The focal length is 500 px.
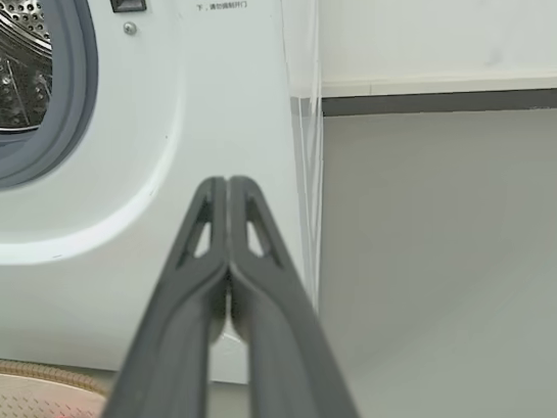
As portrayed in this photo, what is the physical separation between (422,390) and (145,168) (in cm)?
41.7

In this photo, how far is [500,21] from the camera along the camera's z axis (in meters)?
0.858

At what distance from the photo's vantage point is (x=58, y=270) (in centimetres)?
47.3

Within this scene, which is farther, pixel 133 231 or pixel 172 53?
pixel 133 231

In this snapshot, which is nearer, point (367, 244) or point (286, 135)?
point (286, 135)

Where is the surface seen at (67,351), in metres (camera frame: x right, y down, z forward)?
(-0.252, 0.170, 0.588)

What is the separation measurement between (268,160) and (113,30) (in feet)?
0.457

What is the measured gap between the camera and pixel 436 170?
0.878 metres

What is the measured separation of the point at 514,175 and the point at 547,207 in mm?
82

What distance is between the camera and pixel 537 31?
0.863 metres

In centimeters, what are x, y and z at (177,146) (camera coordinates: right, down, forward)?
(-7.4, -4.6, 35.5)

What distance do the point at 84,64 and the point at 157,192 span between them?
11.2 cm

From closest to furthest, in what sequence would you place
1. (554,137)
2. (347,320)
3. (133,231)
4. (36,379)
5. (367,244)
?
(133,231)
(36,379)
(347,320)
(367,244)
(554,137)

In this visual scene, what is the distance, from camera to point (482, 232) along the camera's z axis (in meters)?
0.772

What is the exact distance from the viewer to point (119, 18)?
0.311 meters

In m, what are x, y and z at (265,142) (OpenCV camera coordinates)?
(-0.010, -0.047, 0.347)

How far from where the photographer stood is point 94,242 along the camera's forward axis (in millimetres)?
441

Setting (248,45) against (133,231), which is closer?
(248,45)

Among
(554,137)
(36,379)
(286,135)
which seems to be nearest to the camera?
(286,135)

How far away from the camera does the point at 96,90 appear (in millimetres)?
353

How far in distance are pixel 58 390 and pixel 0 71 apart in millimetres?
484

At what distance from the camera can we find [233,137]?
13.58 inches

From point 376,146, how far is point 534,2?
34.3 centimetres
